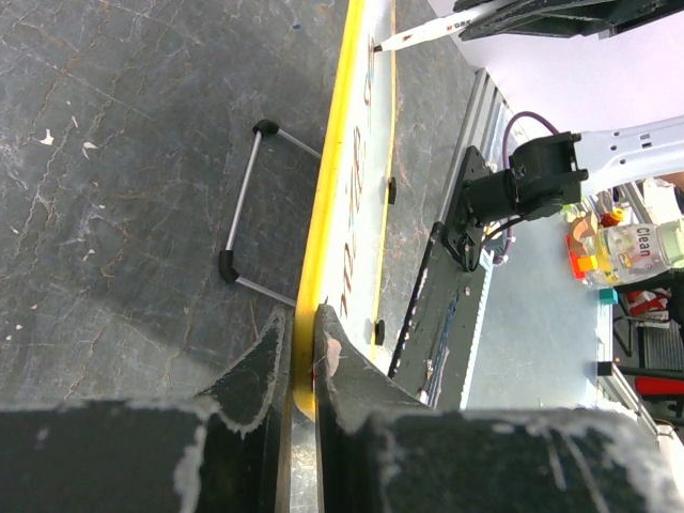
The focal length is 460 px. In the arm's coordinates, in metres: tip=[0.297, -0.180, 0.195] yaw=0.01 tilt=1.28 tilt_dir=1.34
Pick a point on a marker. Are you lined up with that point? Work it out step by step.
Marker: at (451, 24)
Spot straight below the gripper: (116, 360)
Offset right in the image: about 0.102 m
Offset up in the image: about 0.177 m
Image right, in the arm's axes = (cos(yaw), sin(yaw)) = (cos(0.01), sin(0.01)) = (1.000, 0.010)
Image up, in the arm's axes = (-sin(yaw), cos(yaw)) = (-0.010, 1.000)
Move = offset right * image right + offset up * image up = 0.102 * (1.000, 0.010) + 0.177 * (-0.010, 1.000) = (0.100, 0.178) m
Goal = tip + move = (0.297, -0.180) + (0.100, 0.178) = (0.397, -0.002) m
Distance to move = sqrt(0.100^2 + 0.178^2) = 0.204 m
Lined up (within 0.02 m)? 0.204 >= 0.02, so no
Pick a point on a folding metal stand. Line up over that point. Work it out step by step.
Folding metal stand: at (266, 128)
Spot straight below the gripper: (116, 360)
Offset right in the image: about 0.103 m
Offset up in the image: about 0.207 m
Image right, in the arm's axes = (cos(yaw), sin(yaw)) = (cos(0.01), sin(0.01)) = (1.000, 0.010)
Image up, in the arm's axes = (-sin(yaw), cos(yaw)) = (-0.010, 1.000)
Move = offset right * image right + offset up * image up = 0.103 * (1.000, 0.010) + 0.207 * (-0.010, 1.000) = (0.101, 0.208) m
Goal = tip + move = (0.297, -0.180) + (0.101, 0.208) = (0.398, 0.028) m
Distance to move = sqrt(0.101^2 + 0.208^2) = 0.231 m
Lined up before moving (within 0.02 m)? 0.231 >= 0.02, so no
